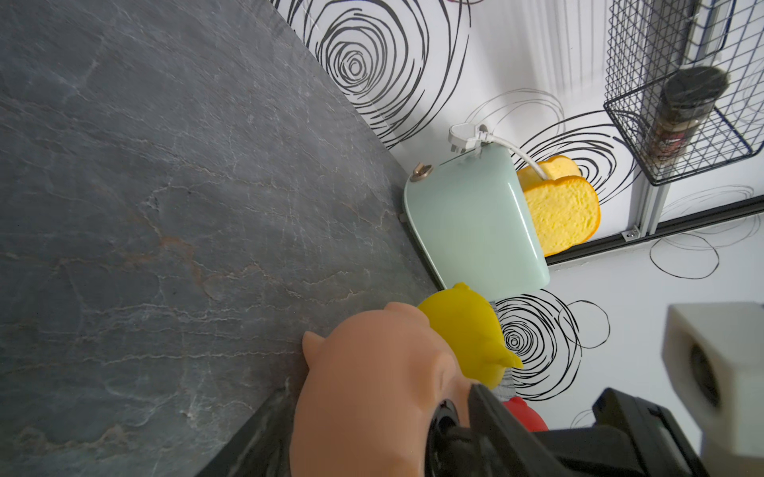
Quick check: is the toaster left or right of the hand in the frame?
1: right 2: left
1
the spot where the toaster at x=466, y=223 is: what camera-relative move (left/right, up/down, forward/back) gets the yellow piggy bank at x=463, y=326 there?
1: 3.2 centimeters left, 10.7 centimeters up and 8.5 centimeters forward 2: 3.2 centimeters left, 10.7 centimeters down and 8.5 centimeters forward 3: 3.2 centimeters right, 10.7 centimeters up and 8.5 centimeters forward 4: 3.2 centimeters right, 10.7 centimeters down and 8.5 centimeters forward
3
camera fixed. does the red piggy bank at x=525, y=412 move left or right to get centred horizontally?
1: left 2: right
1
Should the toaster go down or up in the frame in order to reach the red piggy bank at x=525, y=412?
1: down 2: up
1
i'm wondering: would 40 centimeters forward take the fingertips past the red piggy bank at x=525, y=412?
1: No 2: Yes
2
